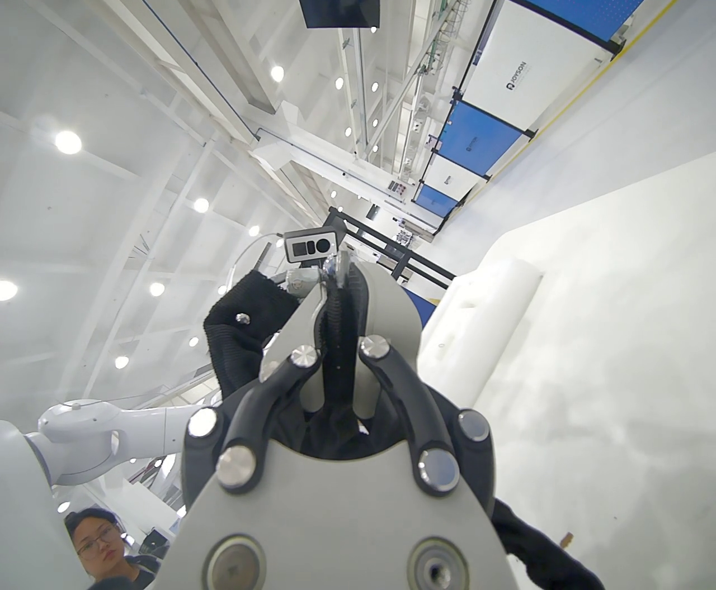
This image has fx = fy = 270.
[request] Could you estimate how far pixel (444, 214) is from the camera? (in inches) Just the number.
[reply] 166.2
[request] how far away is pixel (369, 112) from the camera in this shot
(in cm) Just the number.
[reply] 536.8
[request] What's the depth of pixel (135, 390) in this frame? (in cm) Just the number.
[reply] 417.4
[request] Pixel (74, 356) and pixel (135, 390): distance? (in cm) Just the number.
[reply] 137.3
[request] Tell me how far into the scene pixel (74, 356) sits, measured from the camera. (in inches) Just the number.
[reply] 122.1
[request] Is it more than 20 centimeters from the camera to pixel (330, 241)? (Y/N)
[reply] Y.
